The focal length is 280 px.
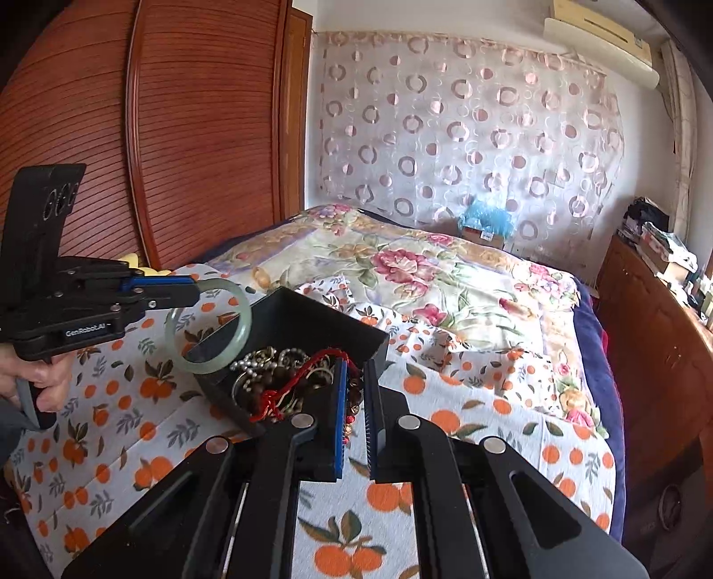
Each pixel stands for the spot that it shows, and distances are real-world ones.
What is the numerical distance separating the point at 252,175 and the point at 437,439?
127.0cm

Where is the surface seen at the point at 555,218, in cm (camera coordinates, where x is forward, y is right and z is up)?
(143.7, 136.3, 56.0)

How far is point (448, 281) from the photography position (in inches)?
38.08

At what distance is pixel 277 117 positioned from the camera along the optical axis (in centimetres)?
103.6

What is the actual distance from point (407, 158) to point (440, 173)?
25.3cm

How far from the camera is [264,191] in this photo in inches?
46.90

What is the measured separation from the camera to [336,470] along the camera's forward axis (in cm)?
6.7

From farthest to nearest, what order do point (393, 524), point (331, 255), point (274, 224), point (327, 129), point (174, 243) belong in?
point (327, 129) > point (274, 224) > point (331, 255) > point (174, 243) > point (393, 524)

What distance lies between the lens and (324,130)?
6.214 ft

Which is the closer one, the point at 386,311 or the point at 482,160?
the point at 386,311

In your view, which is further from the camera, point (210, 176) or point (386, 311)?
point (210, 176)

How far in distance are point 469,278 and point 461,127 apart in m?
1.21

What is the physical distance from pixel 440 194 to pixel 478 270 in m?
0.99

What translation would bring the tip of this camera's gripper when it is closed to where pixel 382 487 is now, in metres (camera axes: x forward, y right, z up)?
(0.043, 0.019, -0.105)

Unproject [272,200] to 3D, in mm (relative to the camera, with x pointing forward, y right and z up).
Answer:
(1267, -410, 498)

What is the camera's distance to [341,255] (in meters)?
1.10

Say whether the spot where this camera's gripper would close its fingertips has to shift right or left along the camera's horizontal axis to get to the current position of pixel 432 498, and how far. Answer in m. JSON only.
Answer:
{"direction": "right", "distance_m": 0.017}

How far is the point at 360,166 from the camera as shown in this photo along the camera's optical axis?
195.0 centimetres

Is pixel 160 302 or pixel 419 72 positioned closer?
pixel 160 302

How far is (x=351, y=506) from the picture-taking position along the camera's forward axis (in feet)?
0.52

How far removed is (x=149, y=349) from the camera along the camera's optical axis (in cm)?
26.2

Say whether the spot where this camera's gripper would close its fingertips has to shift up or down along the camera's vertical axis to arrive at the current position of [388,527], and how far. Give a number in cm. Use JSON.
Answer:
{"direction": "down", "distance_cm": 12.5}

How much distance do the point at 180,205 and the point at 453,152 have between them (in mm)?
1670

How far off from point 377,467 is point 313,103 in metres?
2.41

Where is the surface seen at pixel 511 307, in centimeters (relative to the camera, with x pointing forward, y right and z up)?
(84.9, 54.7, -2.6)

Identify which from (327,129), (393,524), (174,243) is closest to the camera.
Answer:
(393,524)

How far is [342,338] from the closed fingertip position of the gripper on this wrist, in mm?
122
